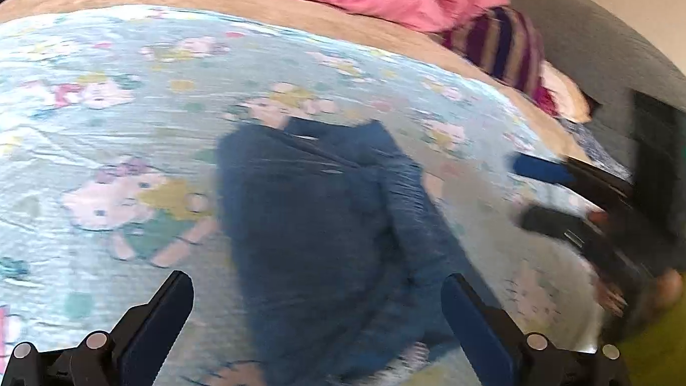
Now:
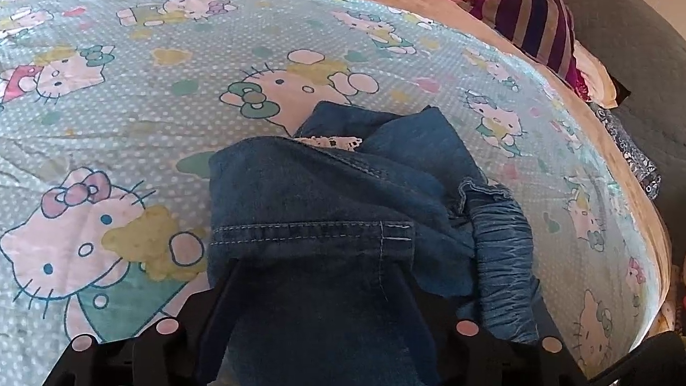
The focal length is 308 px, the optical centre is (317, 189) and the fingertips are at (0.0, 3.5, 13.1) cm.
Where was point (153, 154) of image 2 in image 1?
[175, 148]
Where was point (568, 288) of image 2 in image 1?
[500, 253]
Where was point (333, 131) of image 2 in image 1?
[297, 135]
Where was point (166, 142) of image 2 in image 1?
[184, 142]
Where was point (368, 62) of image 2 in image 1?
[332, 91]
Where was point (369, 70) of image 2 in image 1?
[332, 96]
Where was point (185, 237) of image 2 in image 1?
[196, 196]
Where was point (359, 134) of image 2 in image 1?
[315, 136]
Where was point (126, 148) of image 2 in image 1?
[156, 144]
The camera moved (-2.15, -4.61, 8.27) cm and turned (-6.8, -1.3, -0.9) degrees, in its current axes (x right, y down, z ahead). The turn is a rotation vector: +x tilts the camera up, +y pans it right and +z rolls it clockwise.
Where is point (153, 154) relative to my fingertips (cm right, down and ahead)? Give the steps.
Match in image 1: (175, 148)
Lens distortion: large, but it has little effect on this depth
With the camera's turn undone = (175, 148) rotated by (6.8, 1.3, 0.9) degrees = (181, 108)
Shift in y = 108 - 154 = -46 px
Pixels from centre = 108 - 189 = -81 px
Depth = (focal length × move down - pixels from centre × move ahead) / shift = (308 × (-4.61) - (-81) × 8.27) / (-46) = (-1419.88 - (-669.87)) / (-46) = -750.01 / (-46) = 16.3 cm
Right of the camera ≈ -9.7 cm
Down from the camera ≈ -2.1 cm
Offset = (right, down, depth) - fingertips = (-9.7, -2.1, 16.3) - (0.0, 3.5, 13.1) = (-9.7, -5.6, 3.2) cm
Between the fingers? no
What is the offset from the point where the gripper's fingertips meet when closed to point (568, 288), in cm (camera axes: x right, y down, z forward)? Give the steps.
Match in image 1: (500, 253)
Lens distortion: too large to triangulate
Depth by eye ≈ 18.7 cm
Right of the camera ≈ 21.5 cm
Down from the camera ≈ 8.5 cm
Offset = (right, down, depth) - fingertips = (21.5, 8.5, 18.7) - (0.0, 3.5, 13.1) = (21.5, 5.0, 5.6) cm
Between the fingers? no
